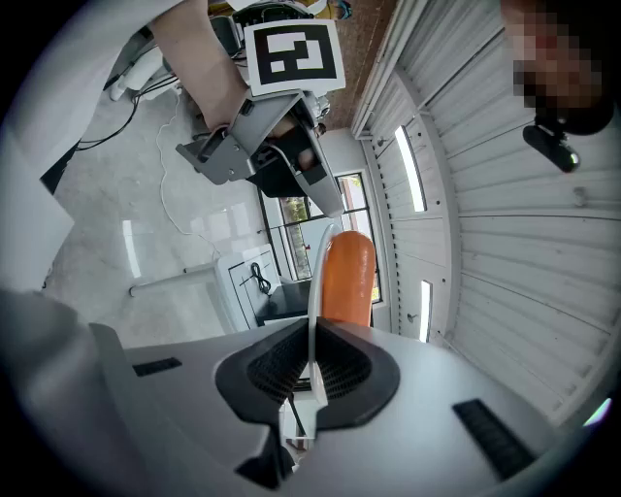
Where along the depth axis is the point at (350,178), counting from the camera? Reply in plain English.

The point at (350,178) is at a depth of 334 centimeters.

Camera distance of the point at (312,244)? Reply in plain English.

The estimated depth of the point at (312,244) from the camera is 306 centimeters.

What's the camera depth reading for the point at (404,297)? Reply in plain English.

The camera sees the point at (404,297) at a depth of 311 centimeters.

